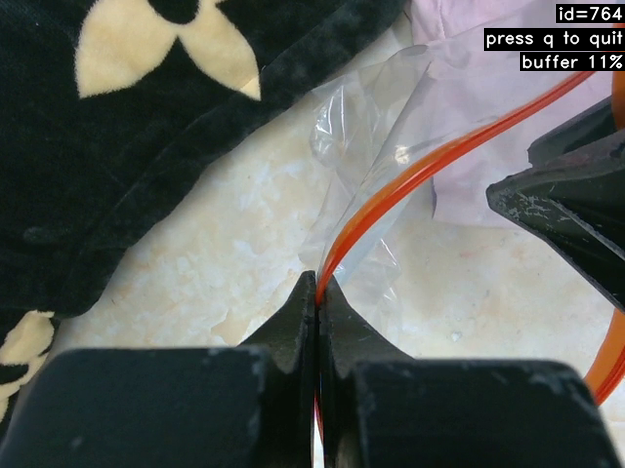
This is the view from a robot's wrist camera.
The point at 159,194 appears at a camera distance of 12 in.
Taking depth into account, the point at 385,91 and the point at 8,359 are 16 in apart.
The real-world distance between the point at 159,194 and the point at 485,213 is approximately 10 in.
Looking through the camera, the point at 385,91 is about 14 in away.
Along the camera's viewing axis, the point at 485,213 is 12 in out.
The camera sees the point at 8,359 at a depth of 13 in.
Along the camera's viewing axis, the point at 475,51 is 11 in out.
